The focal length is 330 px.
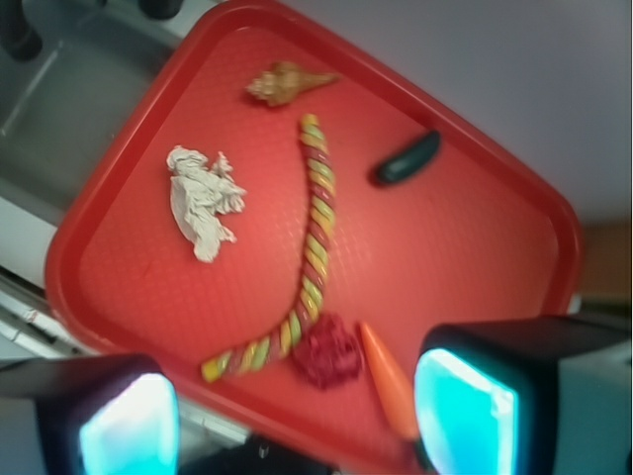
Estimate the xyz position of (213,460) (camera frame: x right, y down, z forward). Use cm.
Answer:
(-5.9, 14.8, 21.3)

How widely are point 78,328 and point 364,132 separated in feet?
0.823

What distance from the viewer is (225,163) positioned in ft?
0.731

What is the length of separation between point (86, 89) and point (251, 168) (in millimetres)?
139

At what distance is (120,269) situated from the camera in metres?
0.222

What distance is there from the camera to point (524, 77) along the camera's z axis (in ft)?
0.715

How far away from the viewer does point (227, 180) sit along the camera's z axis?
0.216m

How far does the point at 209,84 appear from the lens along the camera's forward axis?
9.62 inches

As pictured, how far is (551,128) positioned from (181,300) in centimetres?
30.9

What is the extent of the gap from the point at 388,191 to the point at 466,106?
9.6 cm

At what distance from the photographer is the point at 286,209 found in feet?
0.810

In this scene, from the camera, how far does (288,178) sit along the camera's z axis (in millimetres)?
249

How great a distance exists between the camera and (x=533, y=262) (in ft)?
0.955

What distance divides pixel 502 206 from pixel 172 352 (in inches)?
11.80

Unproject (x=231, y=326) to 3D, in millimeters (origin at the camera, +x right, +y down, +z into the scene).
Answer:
(-49, 60, 232)

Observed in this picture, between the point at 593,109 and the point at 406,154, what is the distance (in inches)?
5.31

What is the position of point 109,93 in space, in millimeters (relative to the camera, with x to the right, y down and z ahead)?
(-144, -112, 236)

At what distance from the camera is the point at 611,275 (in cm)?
26.3
